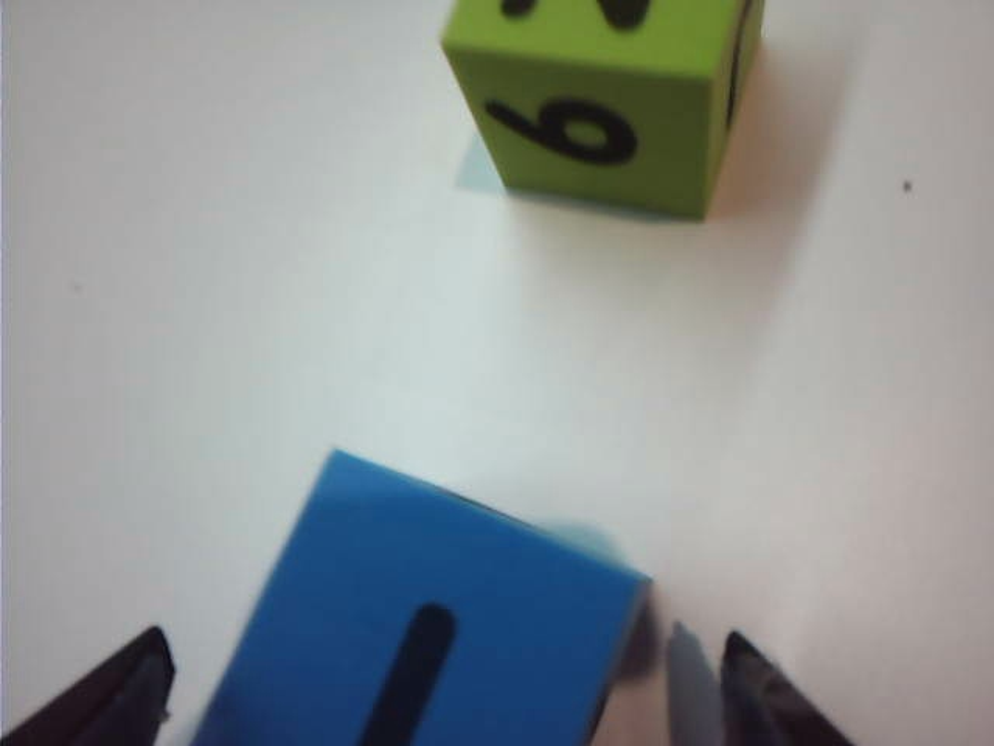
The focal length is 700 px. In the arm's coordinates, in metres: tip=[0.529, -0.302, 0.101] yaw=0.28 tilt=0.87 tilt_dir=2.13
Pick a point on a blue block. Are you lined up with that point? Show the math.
Blue block: pixel (427, 631)
Spot straight below the gripper: (443, 657)
Offset right in the picture ≈ -0.002 m
Offset up in the picture ≈ 0.003 m
Picture right, in the arm's axes = (cos(yaw), sin(yaw)) = (cos(0.28), sin(0.28)) = (0.961, 0.276)
Picture up, in the arm's axes = (-sin(yaw), cos(yaw)) = (-0.276, 0.961)
Move = offset right × picture right + offset up × picture up = -0.002 × (0.961, 0.276) + 0.003 × (-0.276, 0.961) = (-0.003, 0.002) m
Target = tip + move = (0.529, -0.302) + (-0.003, 0.002) = (0.526, -0.300) m
Distance to move = √((-0.003)² + 0.002²) = 0.004 m
Lined up (within 0.02 m)? 0.004 < 0.02, so yes
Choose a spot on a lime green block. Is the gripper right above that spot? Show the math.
Lime green block: pixel (597, 92)
Spot straight below the gripper: (443, 657)
Offset right in the picture ≈ 0.021 m
Offset up in the picture ≈ 0.093 m
Picture right, in the arm's axes = (cos(yaw), sin(yaw)) = (cos(0.28), sin(0.28)) = (0.961, 0.276)
Picture up, in the arm's axes = (-sin(yaw), cos(yaw)) = (-0.276, 0.961)
Move = offset right × picture right + offset up × picture up = 0.021 × (0.961, 0.276) + 0.093 × (-0.276, 0.961) = (-0.005, 0.095) m
Target = tip + move = (0.529, -0.302) + (-0.005, 0.095) = (0.524, -0.207) m
Distance to move = √((-0.005)² + 0.095²) = 0.095 m
Lined up (within 0.02 m)? 0.095 ≥ 0.02, so no
